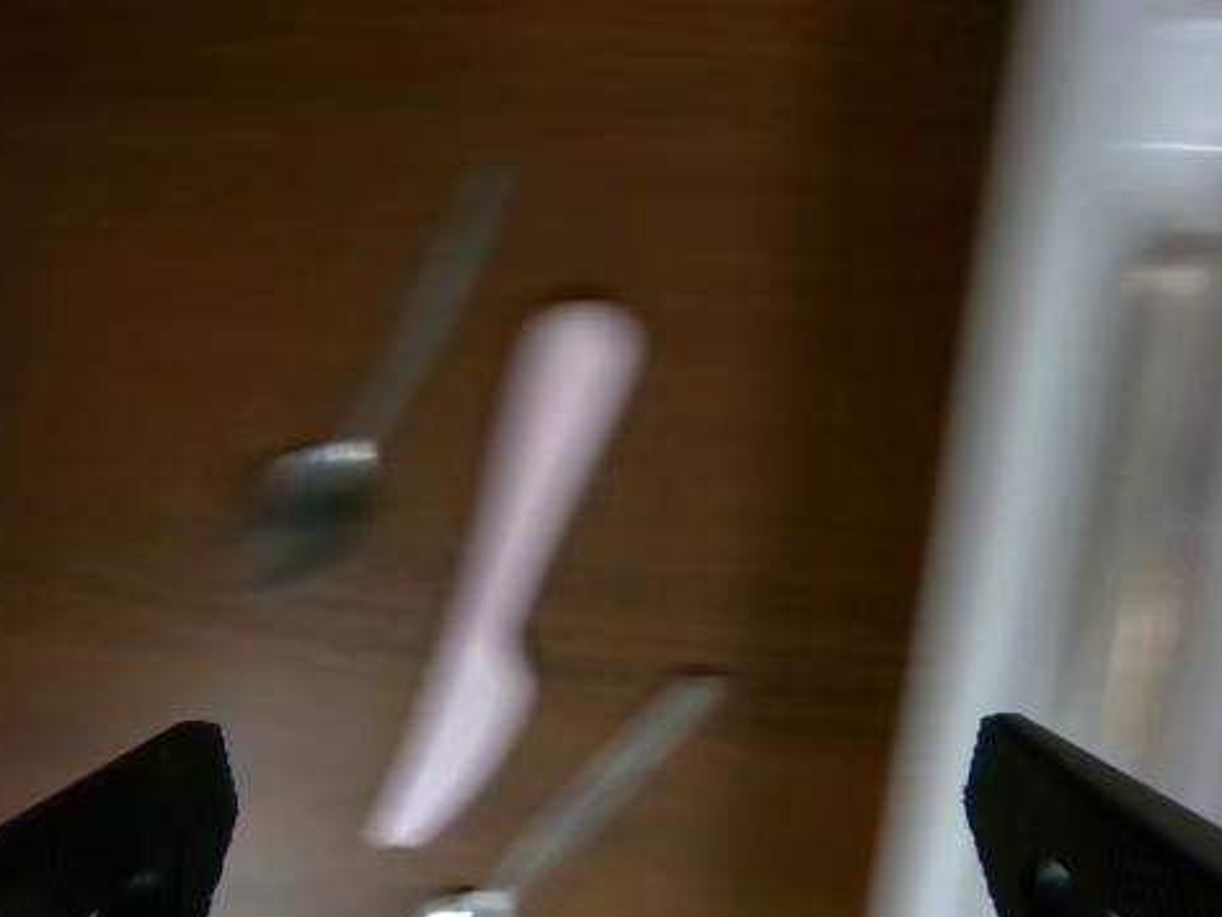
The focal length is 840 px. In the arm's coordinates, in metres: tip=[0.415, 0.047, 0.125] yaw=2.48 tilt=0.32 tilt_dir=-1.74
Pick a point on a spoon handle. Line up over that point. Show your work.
Spoon handle: pixel (458, 254)
Going straight down, the gripper lands at: (684, 509)
Gap right in the image ≈ -0.061 m
Gap up in the image ≈ 0.067 m
Image right, in the arm's axes = (cos(yaw), sin(yaw)) = (cos(2.48), sin(2.48)) = (-0.789, 0.614)
Image up, in the arm's axes = (-sin(yaw), cos(yaw)) = (-0.614, -0.789)
Move = gap right * image right + gap up * image up = -0.061 * (-0.789, 0.614) + 0.067 * (-0.614, -0.789) = (0.007, -0.090) m
New position = tip + move = (0.415, 0.047) + (0.007, -0.090) = (0.422, -0.043) m
Distance to move = sqrt(0.007^2 + (-0.090)^2) = 0.090 m
Lined up already (within 0.02 m)? 0.090 >= 0.02, so no
